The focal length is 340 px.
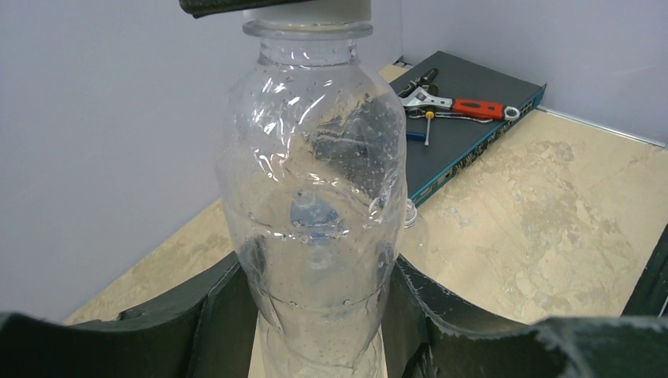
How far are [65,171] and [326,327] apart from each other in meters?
0.62

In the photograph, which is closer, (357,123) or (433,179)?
(357,123)

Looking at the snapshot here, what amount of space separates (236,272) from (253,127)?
46 millimetres

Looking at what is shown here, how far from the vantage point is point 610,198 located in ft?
1.92

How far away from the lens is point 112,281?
0.67 m

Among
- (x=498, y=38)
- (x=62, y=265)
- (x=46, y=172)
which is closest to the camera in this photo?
(x=46, y=172)

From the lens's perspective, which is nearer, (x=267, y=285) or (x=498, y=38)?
(x=267, y=285)

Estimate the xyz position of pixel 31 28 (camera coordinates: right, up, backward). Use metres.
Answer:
(-0.405, 0.214, -0.445)

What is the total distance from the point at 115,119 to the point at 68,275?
302 mm

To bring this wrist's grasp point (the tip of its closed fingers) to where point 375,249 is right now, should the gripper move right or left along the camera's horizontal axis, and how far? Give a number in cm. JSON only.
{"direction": "right", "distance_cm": 1.8}

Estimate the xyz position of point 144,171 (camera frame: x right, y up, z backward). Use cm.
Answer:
(-36.1, 3.6, -62.8)

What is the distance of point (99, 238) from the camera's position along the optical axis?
0.62 meters

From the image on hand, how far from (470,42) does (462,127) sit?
0.28 meters

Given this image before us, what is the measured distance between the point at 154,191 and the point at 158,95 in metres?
0.19

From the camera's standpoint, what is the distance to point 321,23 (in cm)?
7.7

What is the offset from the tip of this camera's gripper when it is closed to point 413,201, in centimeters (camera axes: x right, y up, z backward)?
(14.6, 0.3, -47.6)

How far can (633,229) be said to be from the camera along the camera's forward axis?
0.54 m

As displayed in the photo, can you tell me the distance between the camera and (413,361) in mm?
70

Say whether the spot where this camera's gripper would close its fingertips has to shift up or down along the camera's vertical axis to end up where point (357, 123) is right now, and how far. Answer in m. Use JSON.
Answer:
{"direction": "up", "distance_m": 0.041}

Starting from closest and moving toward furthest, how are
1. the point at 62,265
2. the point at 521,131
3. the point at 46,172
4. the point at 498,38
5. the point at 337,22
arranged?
the point at 337,22, the point at 46,172, the point at 62,265, the point at 521,131, the point at 498,38

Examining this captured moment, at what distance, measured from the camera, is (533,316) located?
1.604ft

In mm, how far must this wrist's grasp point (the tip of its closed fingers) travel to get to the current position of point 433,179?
519

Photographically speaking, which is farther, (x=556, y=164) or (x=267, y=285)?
(x=556, y=164)

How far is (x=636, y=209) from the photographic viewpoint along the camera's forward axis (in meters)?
0.56

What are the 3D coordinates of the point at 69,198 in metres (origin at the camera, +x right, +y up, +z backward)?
(-0.447, -0.014, -0.559)

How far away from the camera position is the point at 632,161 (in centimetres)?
62.5

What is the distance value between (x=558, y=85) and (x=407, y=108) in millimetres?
337
